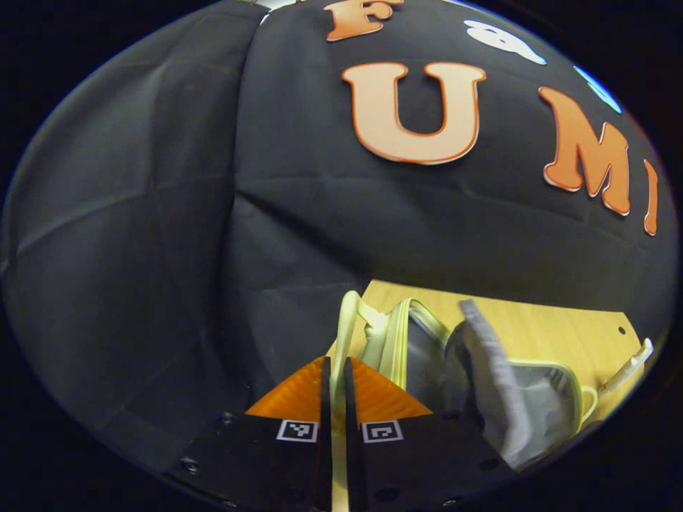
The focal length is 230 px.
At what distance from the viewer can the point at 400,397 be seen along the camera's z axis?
3.10 inches

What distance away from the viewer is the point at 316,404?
7.5 centimetres

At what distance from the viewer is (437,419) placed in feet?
0.184

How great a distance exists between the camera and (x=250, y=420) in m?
0.054

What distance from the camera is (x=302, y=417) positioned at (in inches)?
2.53

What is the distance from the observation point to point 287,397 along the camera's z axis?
0.081m

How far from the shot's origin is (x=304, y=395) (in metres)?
0.083
